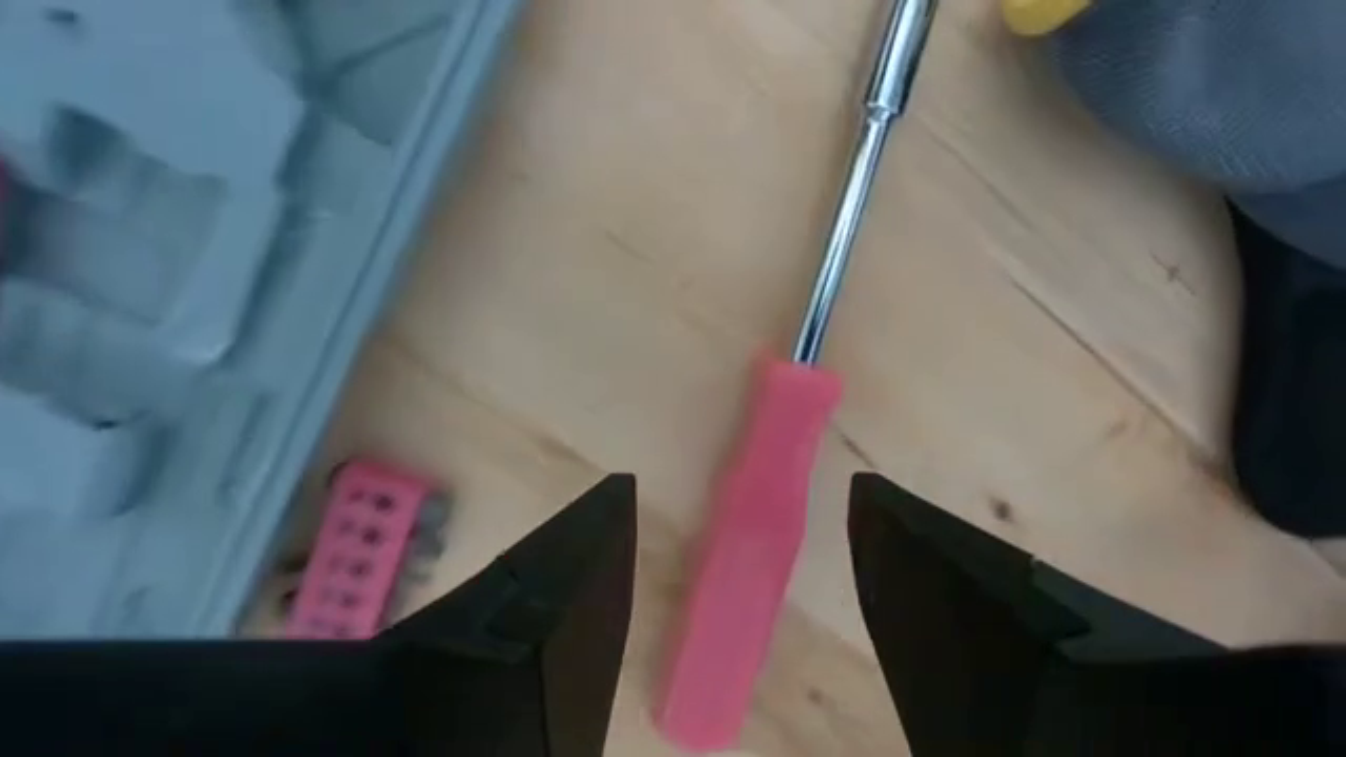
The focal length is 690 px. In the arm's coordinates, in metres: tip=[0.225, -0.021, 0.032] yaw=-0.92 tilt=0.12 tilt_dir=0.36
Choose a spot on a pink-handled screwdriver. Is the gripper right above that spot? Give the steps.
Pink-handled screwdriver: pixel (753, 535)
Where the gripper would land: (719, 423)
Gap right in the picture ≈ 0.007 m
Gap up in the picture ≈ -0.023 m
Picture right, in the arm's axes = (cos(yaw), sin(yaw)) = (cos(-0.92), sin(-0.92)) = (0.606, -0.796)
Picture up, in the arm's axes = (-sin(yaw), cos(yaw)) = (0.796, 0.606)
Move = gap right * picture right + gap up * picture up = 0.007 * (0.606, -0.796) + (-0.023) * (0.796, 0.606) = (-0.014, -0.020) m
Target = tip + move = (0.225, -0.021) + (-0.014, -0.020) = (0.211, -0.041) m
Distance to move = sqrt((-0.014)^2 + (-0.020)^2) = 0.024 m
Lined up (within 0.02 m)? 0.024 >= 0.02, so no
